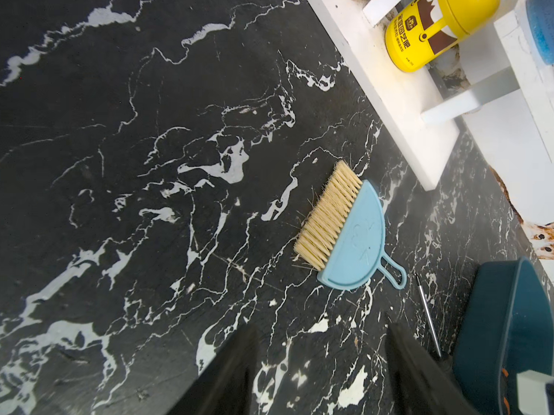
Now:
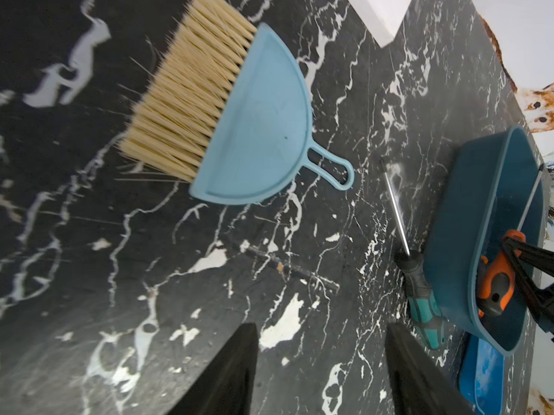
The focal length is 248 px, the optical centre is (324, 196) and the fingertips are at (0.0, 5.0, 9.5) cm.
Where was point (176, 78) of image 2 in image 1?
[323, 209]
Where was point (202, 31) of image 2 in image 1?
[338, 184]
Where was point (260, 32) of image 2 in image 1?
[364, 184]
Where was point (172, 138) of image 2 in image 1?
[317, 243]
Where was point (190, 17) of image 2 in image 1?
[333, 177]
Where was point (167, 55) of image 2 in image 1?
[321, 197]
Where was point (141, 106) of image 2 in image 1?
[306, 224]
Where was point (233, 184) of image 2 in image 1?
[340, 276]
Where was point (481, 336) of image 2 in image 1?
out of view
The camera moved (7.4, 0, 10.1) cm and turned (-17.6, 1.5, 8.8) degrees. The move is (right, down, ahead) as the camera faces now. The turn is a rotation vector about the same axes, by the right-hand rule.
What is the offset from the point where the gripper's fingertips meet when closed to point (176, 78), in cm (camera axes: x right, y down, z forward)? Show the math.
In image 1: (323, 209)
Lens distortion: small
Corrected for the turn = (323, 209) rotated by (17.6, -1.5, -8.8) degrees = (312, 132)
Disparity in x = 312 - 176 = 136 px
Pixels from centre = 312 - 324 = -12 px
Depth = (focal length * move right - pixels from centre * move ahead) / disparity = (248 * 7.4 - (-12) * 10.1) / 136 = (1835.2 - (-121.2)) / 136 = 1956.4 / 136 = 14.4 cm
Right of the camera ≈ -8.6 cm
Down from the camera ≈ -6.5 cm
Offset = (right, down, depth) - fingertips = (-8.6, -6.5, 14.4) - (0.0, 5.0, 9.5) = (-8.6, -11.5, 4.9) cm
Between the fingers? no
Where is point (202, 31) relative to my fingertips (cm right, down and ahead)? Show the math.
In image 1: (338, 184)
Lens distortion: small
Corrected for the turn = (338, 184) rotated by (17.6, -1.5, -8.8) degrees = (324, 103)
Disparity in x = 324 - 202 = 122 px
Pixels from centre = 324 - 324 = 0 px
Depth = (focal length * move right - pixels from centre * move ahead) / disparity = (248 * 7.4 - 0 * 10.1) / 122 = (1835.2 - 0) / 122 = 1835.2 / 122 = 15.0 cm
Right of the camera ≈ -7.4 cm
Down from the camera ≈ -9.4 cm
Offset = (right, down, depth) - fingertips = (-7.4, -9.4, 15.0) - (0.0, 5.0, 9.5) = (-7.4, -14.4, 5.5) cm
Between the fingers? no
